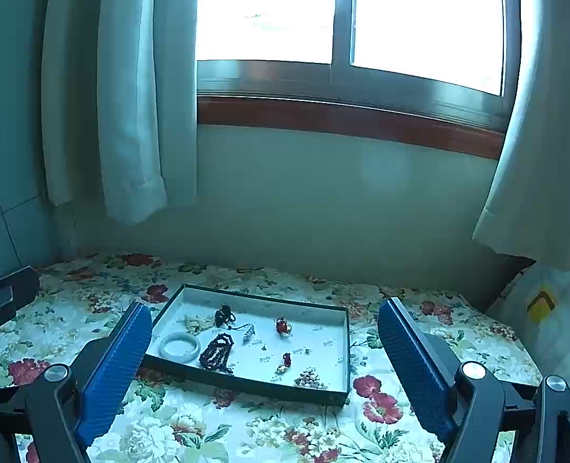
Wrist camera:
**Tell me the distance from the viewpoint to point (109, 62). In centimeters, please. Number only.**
50.0

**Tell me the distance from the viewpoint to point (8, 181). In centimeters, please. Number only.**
62.8

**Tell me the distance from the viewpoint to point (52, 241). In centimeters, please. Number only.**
85.3

